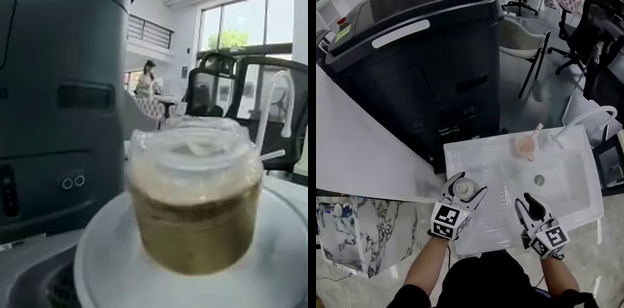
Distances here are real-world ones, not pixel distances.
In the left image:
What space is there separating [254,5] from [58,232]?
22.102ft

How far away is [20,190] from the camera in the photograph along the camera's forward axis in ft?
0.999

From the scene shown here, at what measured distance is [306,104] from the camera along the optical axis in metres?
0.814

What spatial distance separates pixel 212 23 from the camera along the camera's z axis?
552.9 centimetres

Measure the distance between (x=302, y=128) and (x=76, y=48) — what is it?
1.148 metres

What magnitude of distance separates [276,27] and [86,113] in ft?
19.517

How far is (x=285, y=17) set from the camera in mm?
3624

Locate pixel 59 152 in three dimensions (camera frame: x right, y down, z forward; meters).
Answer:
(-0.166, -0.001, 0.339)

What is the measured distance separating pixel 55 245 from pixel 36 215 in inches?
2.46

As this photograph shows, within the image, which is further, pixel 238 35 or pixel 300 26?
pixel 238 35

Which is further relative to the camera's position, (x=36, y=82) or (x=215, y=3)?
(x=215, y=3)

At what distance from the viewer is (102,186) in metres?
0.424

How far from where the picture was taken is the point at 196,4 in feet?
18.343

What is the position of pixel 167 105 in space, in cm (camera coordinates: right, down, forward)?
(11.1, -42.4, 167.6)

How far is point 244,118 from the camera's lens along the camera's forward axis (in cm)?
92.4

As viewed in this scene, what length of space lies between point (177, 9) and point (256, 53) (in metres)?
3.835

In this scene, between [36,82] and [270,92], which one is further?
[270,92]

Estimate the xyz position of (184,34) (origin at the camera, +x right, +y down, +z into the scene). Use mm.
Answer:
(971, -4438, 6290)

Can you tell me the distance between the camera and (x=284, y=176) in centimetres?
86.4

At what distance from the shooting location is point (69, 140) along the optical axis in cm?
34.9

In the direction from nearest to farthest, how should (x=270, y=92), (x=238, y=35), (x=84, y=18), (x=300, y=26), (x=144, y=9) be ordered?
(x=84, y=18) < (x=270, y=92) < (x=300, y=26) < (x=238, y=35) < (x=144, y=9)

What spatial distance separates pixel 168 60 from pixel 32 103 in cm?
764.1

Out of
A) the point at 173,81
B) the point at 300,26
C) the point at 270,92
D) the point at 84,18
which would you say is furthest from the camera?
the point at 173,81
